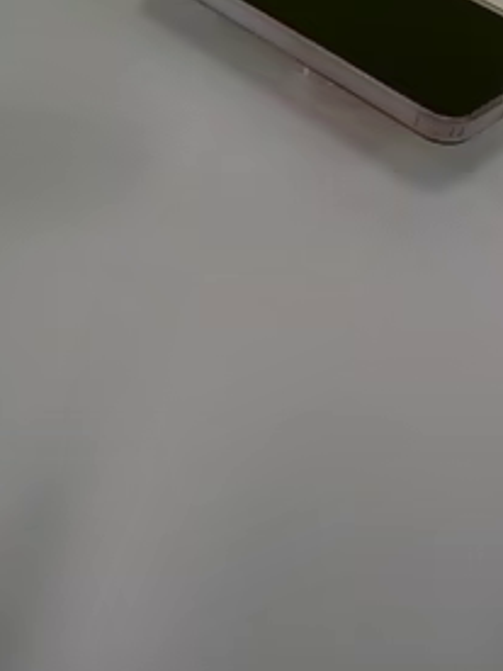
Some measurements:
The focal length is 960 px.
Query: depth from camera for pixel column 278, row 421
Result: 259 millimetres
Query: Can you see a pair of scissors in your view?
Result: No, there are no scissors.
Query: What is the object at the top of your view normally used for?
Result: It looks like a phone, which is normally used for making calls, sending messages and running apps.
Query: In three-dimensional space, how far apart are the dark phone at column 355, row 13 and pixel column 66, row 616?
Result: 223 millimetres
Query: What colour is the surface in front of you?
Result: The surface is a plain grey or off-white.
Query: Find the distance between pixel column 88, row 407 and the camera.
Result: 257 millimetres
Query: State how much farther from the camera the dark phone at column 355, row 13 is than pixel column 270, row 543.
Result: 99 millimetres
